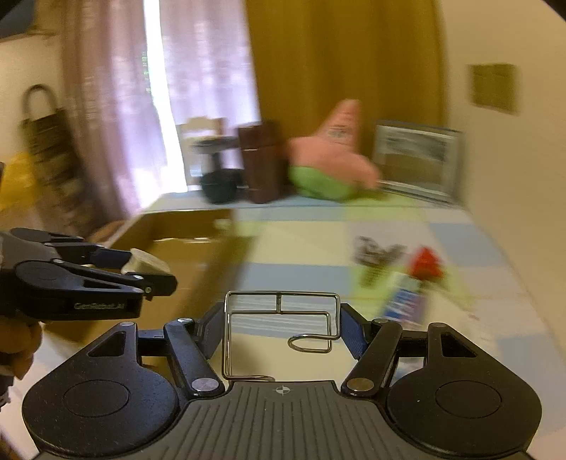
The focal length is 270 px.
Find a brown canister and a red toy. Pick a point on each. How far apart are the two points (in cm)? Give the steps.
Brown canister: at (266, 163), depth ≈ 60.2 cm
Red toy: at (425, 265), depth ≈ 32.2 cm
Difference across the image ≈ 31.9 cm
Depth difference = 60.2 - 32.2 = 28.0 cm
Total distance = √(difference across the image² + depth difference²) = √(31.9² + 28.0²) = 42.4 cm
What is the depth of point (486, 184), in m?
0.401
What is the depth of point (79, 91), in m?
1.356
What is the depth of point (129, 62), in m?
1.232
